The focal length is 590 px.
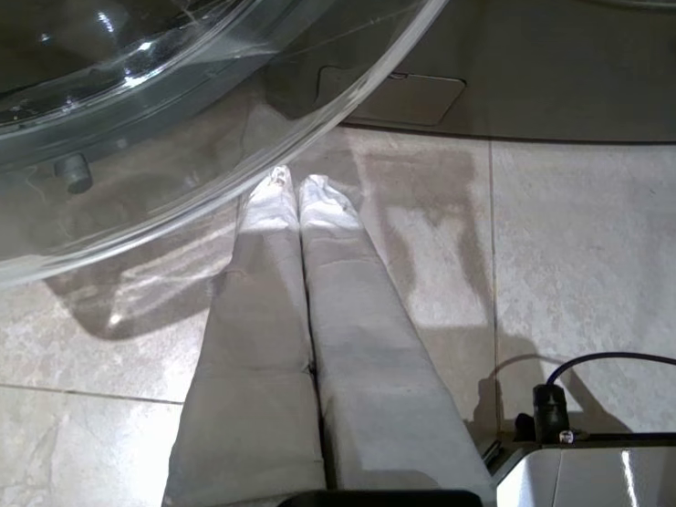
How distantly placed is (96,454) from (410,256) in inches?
18.18

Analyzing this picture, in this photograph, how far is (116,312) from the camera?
712mm

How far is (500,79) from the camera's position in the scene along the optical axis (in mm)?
715

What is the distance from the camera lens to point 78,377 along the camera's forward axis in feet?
2.236

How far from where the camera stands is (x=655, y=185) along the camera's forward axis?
894mm

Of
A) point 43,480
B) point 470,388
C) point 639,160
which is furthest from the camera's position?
point 639,160

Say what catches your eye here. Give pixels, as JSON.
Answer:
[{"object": "open glass door", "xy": [22, 81]}]

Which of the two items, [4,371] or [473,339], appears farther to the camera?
[473,339]

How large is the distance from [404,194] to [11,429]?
0.579 meters

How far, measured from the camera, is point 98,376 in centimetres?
68.7

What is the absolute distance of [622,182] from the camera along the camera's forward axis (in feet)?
2.911

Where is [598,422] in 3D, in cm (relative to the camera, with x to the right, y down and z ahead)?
(31.0, 20.6, 78.5)

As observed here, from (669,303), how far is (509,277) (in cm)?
20.9

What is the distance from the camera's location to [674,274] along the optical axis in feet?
2.818

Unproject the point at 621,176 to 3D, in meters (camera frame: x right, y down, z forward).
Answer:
(0.386, -0.108, 0.890)

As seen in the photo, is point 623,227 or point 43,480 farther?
point 623,227

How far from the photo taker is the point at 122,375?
0.692 m

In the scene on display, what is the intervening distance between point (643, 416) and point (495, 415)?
18.4 cm
